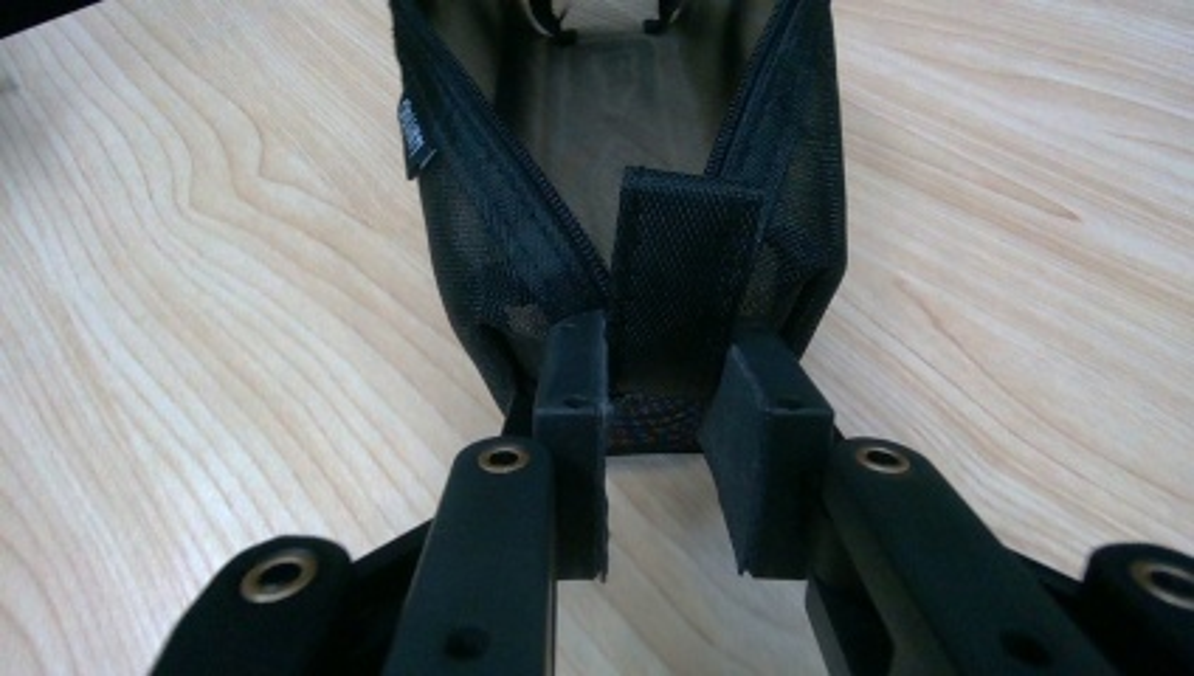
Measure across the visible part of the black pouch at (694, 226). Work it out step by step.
Physical span ≈ 6.5 cm
Edges: (426, 226), (843, 226)
Span in pixels = 843 − 426 = 417 px
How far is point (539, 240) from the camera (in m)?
0.092
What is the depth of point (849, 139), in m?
0.210
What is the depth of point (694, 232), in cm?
7.8
